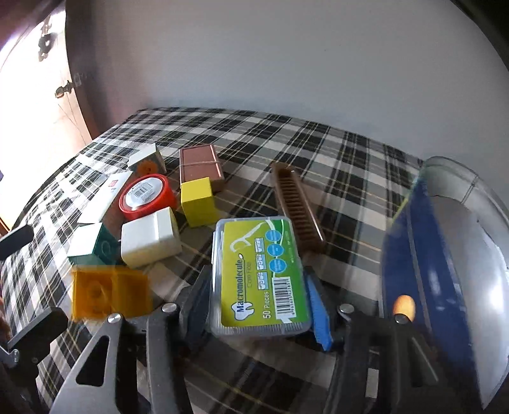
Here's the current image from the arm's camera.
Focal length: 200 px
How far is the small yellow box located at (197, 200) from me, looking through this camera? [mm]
It's 141 mm away.

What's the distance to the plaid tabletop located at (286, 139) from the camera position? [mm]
Roughly 257 mm from the viewpoint.

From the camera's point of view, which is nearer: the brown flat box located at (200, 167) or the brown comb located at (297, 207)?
Should be the brown comb.

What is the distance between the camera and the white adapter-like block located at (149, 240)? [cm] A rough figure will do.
13 cm, roughly.

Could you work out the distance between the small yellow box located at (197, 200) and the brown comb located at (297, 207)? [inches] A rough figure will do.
roughly 3 in

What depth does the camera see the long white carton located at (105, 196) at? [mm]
The long white carton located at (105, 196) sits about 155 mm away.

